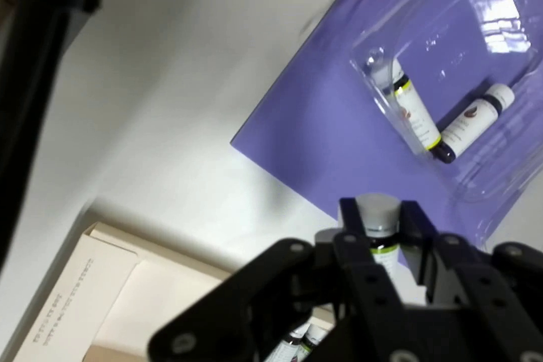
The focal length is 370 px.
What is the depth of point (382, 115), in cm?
29.5
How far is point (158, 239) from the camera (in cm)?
26.5
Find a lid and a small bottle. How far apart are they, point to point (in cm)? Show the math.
Lid: pixel (378, 205), depth ≈ 16.4 cm
Small bottle: pixel (483, 112), depth ≈ 30.2 cm
Difference in the image plane ≈ 12.9 cm
Depth difference = 30.2 - 16.4 = 13.8 cm
Distance = sqrt(difference in the image plane^2 + depth difference^2) = sqrt(12.9^2 + 13.8^2) = 18.9 cm
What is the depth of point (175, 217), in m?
0.264
